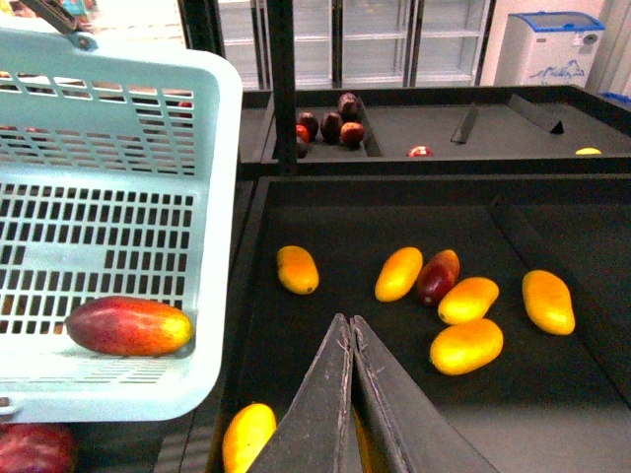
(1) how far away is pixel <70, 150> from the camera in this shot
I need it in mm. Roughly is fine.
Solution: 425 millimetres
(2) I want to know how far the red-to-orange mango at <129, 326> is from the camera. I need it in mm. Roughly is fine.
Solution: 366 millimetres
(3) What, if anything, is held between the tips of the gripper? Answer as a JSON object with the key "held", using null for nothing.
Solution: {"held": null}
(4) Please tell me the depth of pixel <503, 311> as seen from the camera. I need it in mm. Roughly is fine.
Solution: 643 millimetres
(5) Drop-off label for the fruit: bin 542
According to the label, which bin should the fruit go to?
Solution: Bin 542
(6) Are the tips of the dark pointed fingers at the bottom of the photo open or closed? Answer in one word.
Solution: Closed
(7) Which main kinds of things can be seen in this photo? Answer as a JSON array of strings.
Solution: ["pale slatted basket", "yellow-orange oval fruits", "dark red fruits", "black display bins", "dark gripper fingers"]
